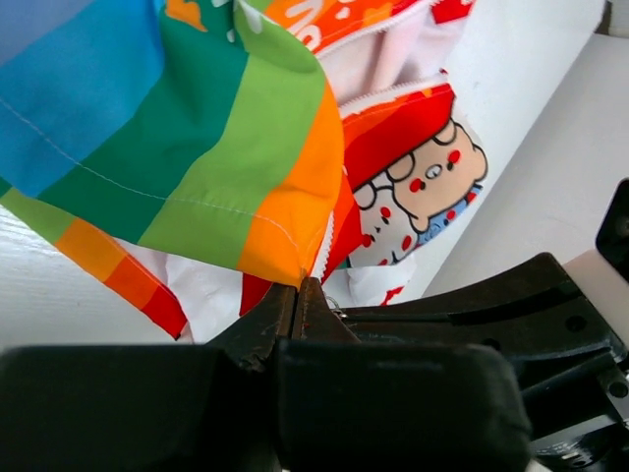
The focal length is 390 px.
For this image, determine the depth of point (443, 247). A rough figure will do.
67cm

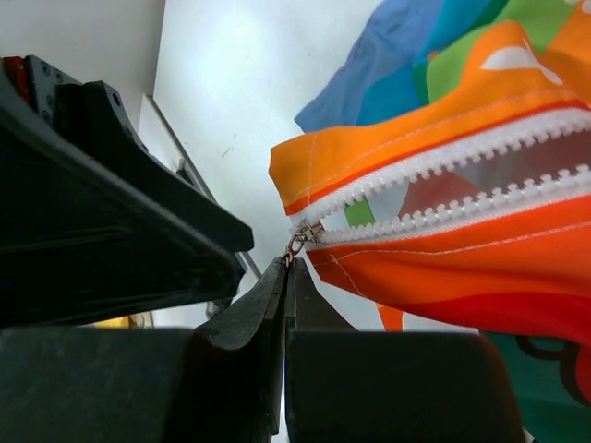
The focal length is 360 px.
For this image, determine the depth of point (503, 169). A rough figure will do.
11cm

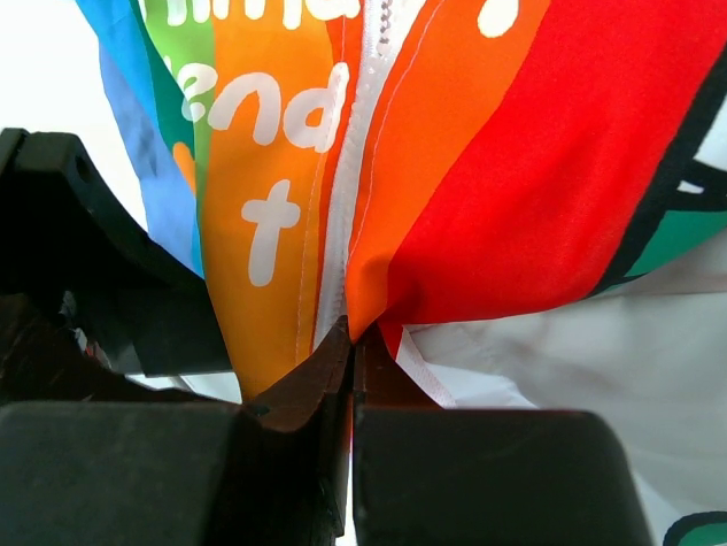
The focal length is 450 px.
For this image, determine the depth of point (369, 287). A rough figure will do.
13cm

